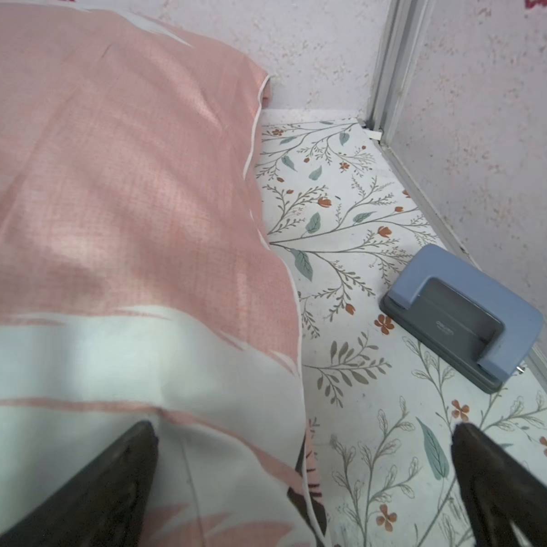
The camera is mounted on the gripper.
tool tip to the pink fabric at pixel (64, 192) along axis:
5.3 cm
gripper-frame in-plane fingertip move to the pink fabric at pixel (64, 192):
Left 9.3 cm, up 6.0 cm
